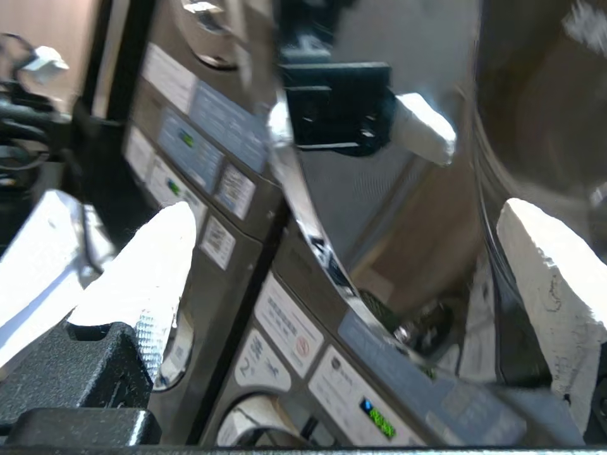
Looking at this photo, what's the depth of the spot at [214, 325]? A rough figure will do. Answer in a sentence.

The distance from the camera to the spot at [214, 325] comes out to 989 mm.

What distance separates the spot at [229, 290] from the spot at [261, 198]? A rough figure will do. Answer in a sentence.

From the spot at [229, 290] to the spot at [261, 198] it is 239 mm.

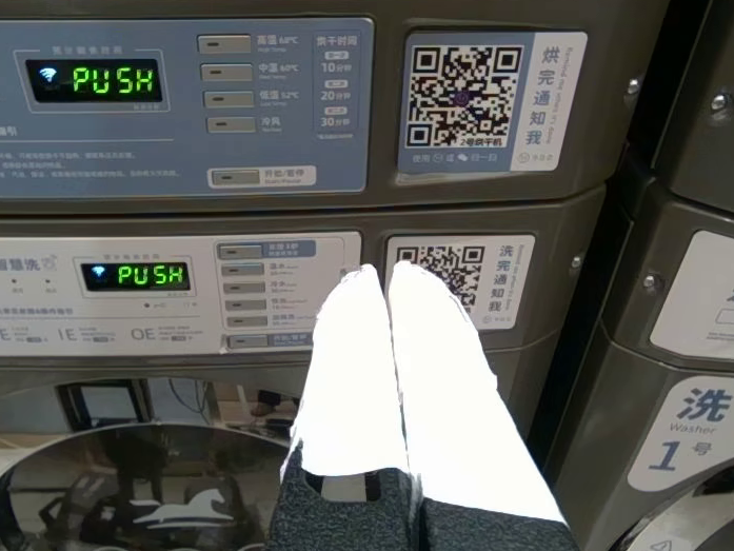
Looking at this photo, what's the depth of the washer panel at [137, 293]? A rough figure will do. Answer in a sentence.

The distance from the camera to the washer panel at [137, 293] comes out to 458 mm.

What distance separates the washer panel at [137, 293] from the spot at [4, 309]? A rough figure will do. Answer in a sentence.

From the washer panel at [137, 293] to the spot at [4, 309] it is 94 mm.

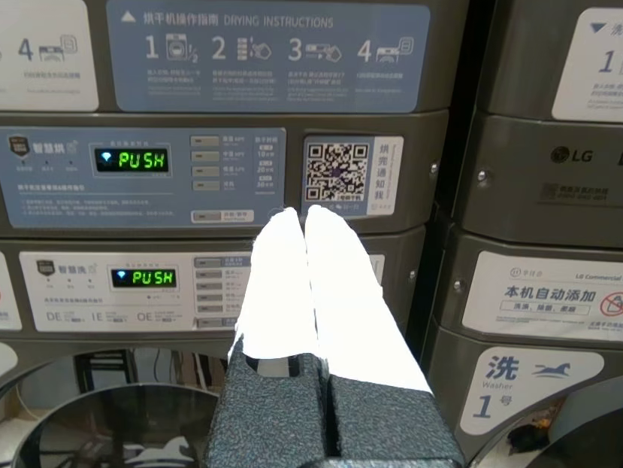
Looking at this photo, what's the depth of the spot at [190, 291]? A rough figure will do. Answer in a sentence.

The distance from the camera to the spot at [190, 291] comes out to 537 mm.

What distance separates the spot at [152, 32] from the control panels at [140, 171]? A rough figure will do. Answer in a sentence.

From the spot at [152, 32] to the control panels at [140, 171] it is 128 mm.

